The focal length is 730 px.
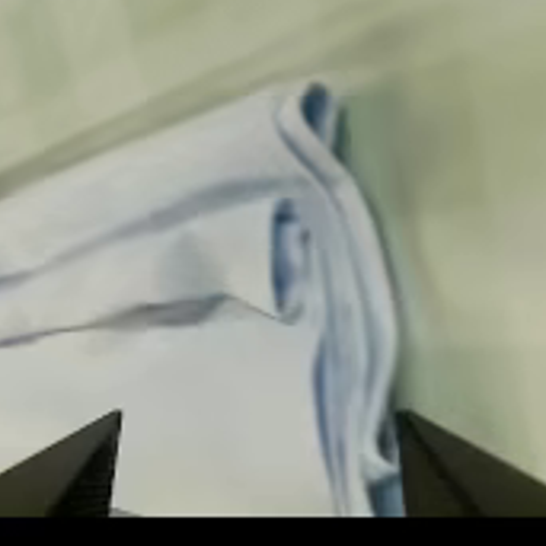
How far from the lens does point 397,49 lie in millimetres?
194

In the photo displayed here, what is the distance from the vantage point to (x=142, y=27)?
253 millimetres

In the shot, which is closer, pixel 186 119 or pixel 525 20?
pixel 525 20

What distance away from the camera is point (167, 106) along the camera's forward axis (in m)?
0.26

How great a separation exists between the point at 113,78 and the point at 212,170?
6.0 cm

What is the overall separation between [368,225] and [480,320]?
0.138ft

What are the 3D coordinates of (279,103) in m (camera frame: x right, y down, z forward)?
(0.002, -0.051, 0.223)

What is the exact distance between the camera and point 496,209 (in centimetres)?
19.3

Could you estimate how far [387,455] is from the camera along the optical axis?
0.807 feet

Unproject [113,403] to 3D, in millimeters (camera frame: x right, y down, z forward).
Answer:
(-74, 61, 337)

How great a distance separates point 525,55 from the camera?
174mm

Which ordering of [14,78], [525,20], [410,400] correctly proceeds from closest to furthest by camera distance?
[525,20] < [410,400] < [14,78]

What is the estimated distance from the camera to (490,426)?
22.0 centimetres

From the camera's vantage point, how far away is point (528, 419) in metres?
0.21

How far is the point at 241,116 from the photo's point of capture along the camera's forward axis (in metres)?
0.23

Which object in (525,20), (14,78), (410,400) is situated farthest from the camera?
(14,78)

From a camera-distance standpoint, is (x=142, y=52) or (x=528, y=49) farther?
(x=142, y=52)

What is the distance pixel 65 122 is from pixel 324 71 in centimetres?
13.6

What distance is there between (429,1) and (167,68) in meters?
0.10

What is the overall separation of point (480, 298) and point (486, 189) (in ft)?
0.10

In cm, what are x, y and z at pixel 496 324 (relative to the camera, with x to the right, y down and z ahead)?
(6.2, 1.4, 20.6)

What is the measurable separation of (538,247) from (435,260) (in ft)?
0.10

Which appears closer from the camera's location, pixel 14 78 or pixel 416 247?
pixel 416 247
